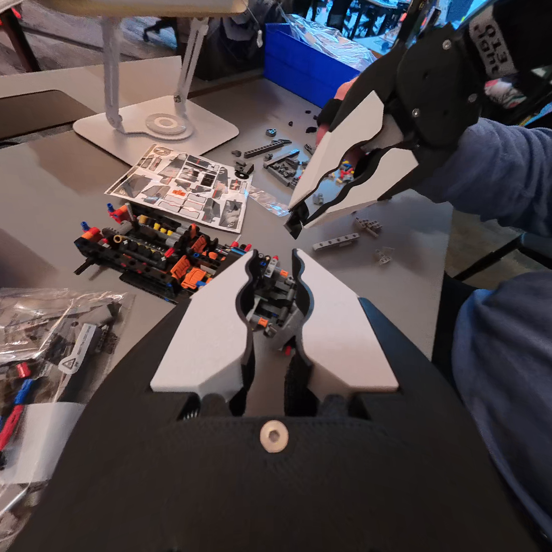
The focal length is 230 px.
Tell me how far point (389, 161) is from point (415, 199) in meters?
0.351

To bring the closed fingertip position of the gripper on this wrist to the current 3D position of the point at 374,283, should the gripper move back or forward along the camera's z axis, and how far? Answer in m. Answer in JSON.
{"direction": "forward", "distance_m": 0.165}

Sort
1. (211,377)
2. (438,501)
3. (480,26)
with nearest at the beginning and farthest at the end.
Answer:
(438,501) < (211,377) < (480,26)

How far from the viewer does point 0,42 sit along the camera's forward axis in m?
1.812

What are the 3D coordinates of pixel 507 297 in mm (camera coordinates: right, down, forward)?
(326, 31, 326)

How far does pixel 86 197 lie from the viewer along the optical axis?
11.08 inches

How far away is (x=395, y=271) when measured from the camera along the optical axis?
0.339 m

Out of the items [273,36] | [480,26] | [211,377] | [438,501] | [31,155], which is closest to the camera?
[438,501]

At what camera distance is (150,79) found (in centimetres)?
48.6

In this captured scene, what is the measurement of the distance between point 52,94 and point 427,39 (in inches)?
21.05

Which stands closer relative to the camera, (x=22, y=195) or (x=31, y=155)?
(x=22, y=195)

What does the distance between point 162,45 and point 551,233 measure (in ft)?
11.863

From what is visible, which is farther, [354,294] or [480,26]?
[480,26]

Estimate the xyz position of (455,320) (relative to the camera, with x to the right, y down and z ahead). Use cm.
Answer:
(31.6, 7.8, 40.7)

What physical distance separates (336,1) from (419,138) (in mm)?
3506

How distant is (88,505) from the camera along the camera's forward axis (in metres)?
0.040

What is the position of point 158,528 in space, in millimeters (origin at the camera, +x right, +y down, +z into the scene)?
(-19, 41, 38)

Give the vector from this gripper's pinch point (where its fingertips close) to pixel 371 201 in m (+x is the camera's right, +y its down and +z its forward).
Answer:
(0.079, -0.047, 0.042)

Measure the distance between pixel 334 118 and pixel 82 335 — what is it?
10.40 inches

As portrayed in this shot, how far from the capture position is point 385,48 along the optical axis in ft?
4.829

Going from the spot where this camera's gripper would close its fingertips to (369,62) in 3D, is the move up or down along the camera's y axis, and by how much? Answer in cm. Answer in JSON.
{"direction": "up", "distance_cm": 53.6}

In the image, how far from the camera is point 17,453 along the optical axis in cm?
13.8

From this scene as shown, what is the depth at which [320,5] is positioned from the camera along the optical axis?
9.253ft

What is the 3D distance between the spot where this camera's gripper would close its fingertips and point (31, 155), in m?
0.371

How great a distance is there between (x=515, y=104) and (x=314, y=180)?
82.03 inches

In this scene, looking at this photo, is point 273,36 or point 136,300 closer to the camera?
point 136,300

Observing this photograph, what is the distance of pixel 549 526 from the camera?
24.5 cm
